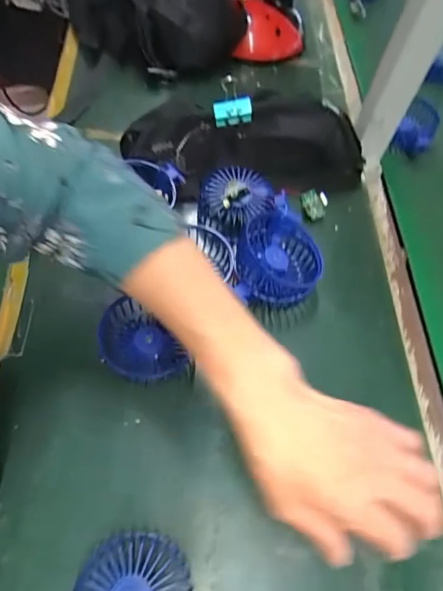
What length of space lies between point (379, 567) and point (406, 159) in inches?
18.98

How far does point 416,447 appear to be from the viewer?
270mm

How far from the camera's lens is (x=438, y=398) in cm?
40.2

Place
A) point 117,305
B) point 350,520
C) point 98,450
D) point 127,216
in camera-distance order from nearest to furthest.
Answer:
point 350,520 < point 127,216 < point 98,450 < point 117,305

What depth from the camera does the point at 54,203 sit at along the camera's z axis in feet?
0.905

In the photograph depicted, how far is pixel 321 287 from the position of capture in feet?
2.032

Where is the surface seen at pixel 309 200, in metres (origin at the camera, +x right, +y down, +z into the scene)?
(0.104, -0.108, 0.491)

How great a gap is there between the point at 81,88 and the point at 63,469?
0.537 meters

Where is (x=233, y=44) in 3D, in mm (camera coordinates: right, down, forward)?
(18, -339, 597)

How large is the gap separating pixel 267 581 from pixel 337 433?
0.155m

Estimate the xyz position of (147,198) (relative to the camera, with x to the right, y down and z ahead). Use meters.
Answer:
(-0.049, -0.063, 0.283)

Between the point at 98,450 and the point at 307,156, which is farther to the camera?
the point at 307,156

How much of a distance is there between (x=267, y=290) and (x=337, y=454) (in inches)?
7.59

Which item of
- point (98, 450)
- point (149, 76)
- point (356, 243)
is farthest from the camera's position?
point (149, 76)

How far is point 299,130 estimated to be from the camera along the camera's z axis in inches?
19.22

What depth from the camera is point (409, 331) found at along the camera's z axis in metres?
0.434

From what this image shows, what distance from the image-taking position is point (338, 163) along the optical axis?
0.505 metres

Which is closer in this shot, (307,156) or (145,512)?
(145,512)

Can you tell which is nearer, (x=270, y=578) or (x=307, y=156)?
(x=270, y=578)

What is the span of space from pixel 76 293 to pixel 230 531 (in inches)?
10.60

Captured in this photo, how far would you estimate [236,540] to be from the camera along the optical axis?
32.7cm

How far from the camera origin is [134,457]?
35.3cm

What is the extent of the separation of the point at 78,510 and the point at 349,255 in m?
0.440
